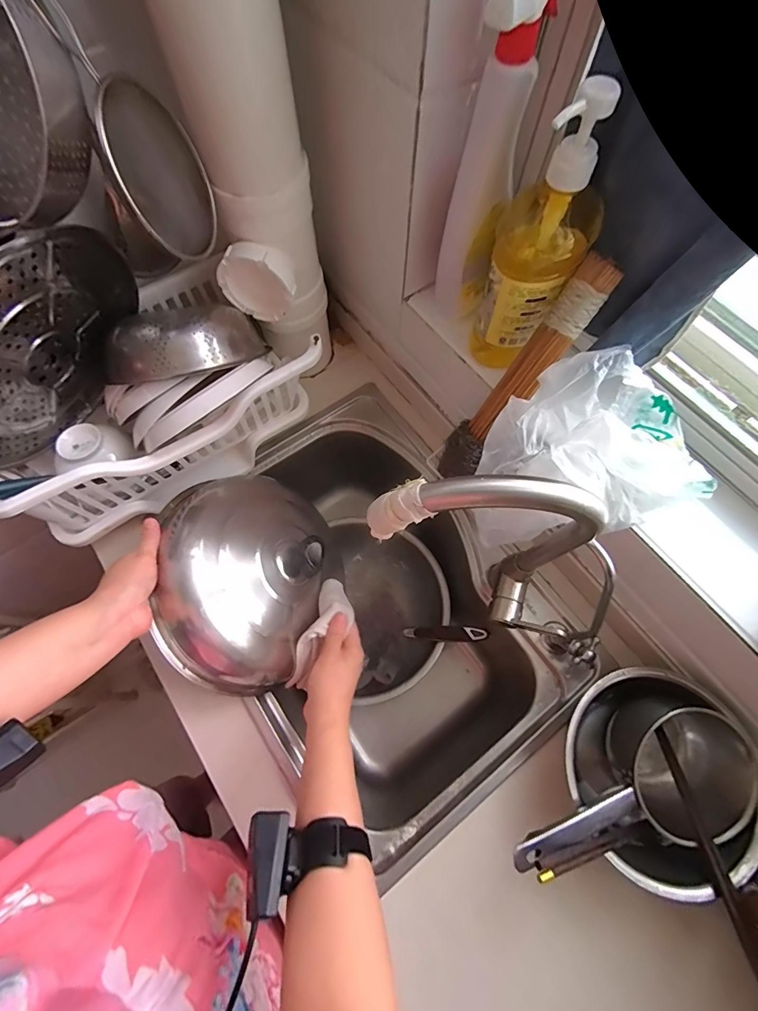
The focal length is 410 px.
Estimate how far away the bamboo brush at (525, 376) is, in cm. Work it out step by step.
Opposite edges: (610, 261), (444, 478)
Real span across the line of sight ≈ 30.9 cm
Span in the image = √((610 − 444)² + (478 − 261)²) = 273 px
Distance = focal length × real span / span in the image = 410 × 30.9 / 273 = 46.4 cm
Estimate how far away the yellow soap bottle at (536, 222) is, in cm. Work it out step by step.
Opposite edges: (620, 86), (475, 358)
Real span across the line of sight ≈ 31.3 cm
Span in the image = √((620 − 475)² + (358 − 86)²) = 308 px
Distance = focal length × real span / span in the image = 410 × 31.3 / 308 = 41.7 cm
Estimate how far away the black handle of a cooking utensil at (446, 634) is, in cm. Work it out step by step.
Opposite edges: (403, 634), (489, 634)
Real span across the line of sight ≈ 14.5 cm
Span in the image = 489 − 403 = 86 px
Distance = focal length × real span / span in the image = 410 × 14.5 / 86 = 69.1 cm
